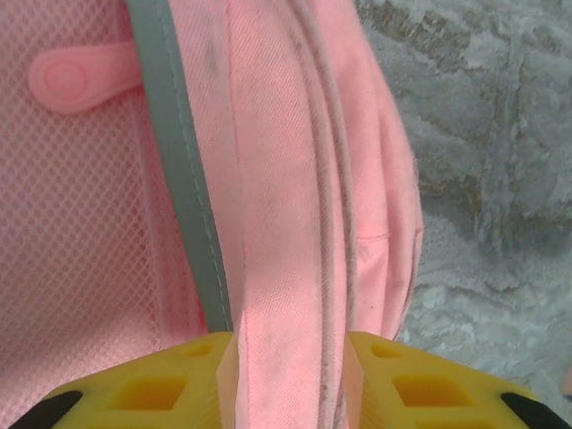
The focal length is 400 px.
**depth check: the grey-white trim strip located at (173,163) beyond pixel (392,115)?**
No

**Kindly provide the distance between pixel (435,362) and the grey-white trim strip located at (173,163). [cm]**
7.3 cm

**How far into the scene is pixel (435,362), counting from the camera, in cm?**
7.4 cm

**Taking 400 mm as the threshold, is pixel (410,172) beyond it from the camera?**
No

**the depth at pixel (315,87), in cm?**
13.6 cm

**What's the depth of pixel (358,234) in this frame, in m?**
0.166 m

